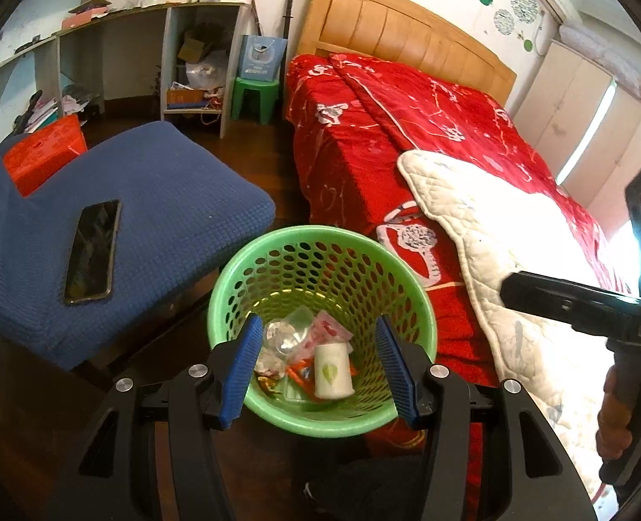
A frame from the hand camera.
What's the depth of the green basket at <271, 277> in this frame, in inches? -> Roughly 15 inches from the viewpoint.
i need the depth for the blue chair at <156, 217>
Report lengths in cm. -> About 31 centimeters from the camera.
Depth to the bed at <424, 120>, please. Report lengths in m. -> It's about 0.66 meters away.
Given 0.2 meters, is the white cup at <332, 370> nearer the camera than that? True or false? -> False
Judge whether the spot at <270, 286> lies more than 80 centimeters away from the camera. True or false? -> False
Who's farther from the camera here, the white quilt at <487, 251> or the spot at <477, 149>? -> The spot at <477, 149> is further away.
